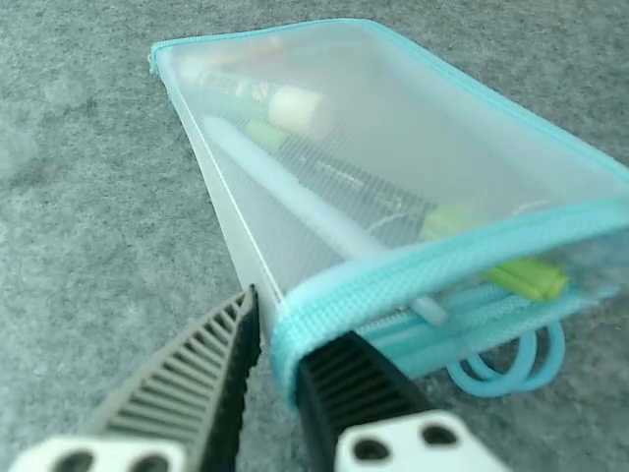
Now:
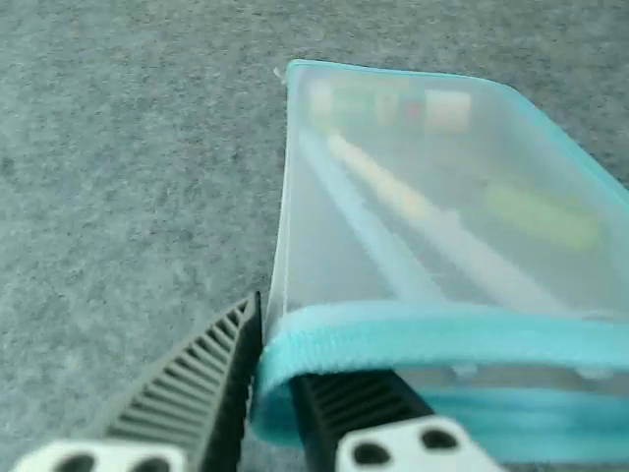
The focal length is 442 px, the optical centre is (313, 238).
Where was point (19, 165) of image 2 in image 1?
[105, 108]
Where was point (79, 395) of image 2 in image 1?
[135, 349]
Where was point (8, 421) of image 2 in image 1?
[58, 362]
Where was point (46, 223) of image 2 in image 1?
[125, 170]
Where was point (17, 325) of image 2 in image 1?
[82, 267]
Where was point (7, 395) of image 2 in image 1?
[61, 336]
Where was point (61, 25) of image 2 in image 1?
out of view
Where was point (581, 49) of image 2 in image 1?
out of view
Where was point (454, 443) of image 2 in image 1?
on the gripper
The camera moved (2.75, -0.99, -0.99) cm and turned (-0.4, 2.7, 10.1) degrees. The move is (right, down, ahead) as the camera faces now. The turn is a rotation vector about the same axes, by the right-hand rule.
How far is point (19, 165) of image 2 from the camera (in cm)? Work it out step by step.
Match in image 1: (105, 108)
Lens distortion: small
With the camera's turn undone = (105, 108) rotated by (0.4, -2.7, -10.1) degrees = (58, 143)
Parallax in x = 58 - 19 = 39 px
Pixels from centre = 58 - 313 = -255 px
Depth = (focal length * move right - pixels from centre * move ahead) / parallax = (442 * 2.75 - (-255) * (-0.99)) / 39 = (1215.5 - 252.45) / 39 = 963.05 / 39 = 24.7 cm
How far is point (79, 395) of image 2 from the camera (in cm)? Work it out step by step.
Match in image 1: (135, 349)
Lens distortion: small
With the camera's turn undone = (135, 349) rotated by (0.4, -2.7, -10.1) degrees = (133, 380)
Parallax in x = 133 - 79 = 54 px
Pixels from centre = 133 - 313 = -180 px
Depth = (focal length * move right - pixels from centre * move ahead) / parallax = (442 * 2.75 - (-180) * (-0.99)) / 54 = (1215.5 - 178.2) / 54 = 1037.3 / 54 = 19.2 cm
